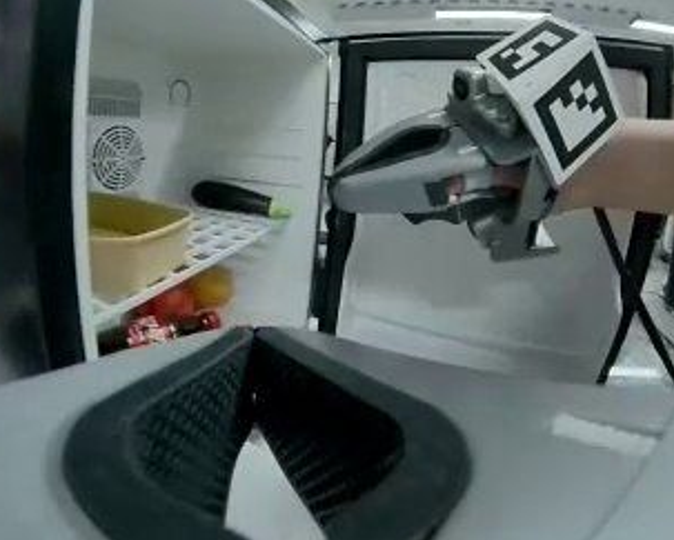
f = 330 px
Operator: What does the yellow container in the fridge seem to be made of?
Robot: It seems to be made of plastic.
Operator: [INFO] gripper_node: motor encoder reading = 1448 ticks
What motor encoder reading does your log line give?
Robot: The log line gives a motor encoder reading of 1448 ticks.
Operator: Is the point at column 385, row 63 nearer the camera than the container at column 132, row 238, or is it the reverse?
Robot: The container at column 132, row 238 is closer to the camera.
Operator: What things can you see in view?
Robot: I can see an open fridge holding a yellow container, a dark eggplant-like item, red and orange round items and red packaging, plus a hand-held gripper with black-and-white markers and part of an arm.
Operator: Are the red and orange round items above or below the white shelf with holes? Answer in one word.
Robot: Below
